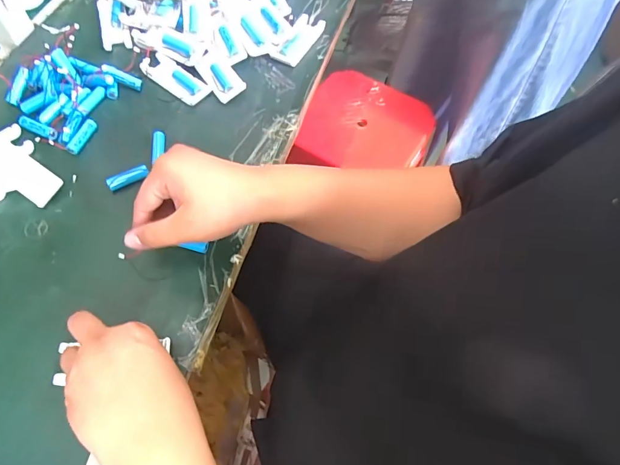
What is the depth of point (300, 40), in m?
0.556
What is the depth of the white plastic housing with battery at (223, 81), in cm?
52.8
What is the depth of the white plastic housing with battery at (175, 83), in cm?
53.0
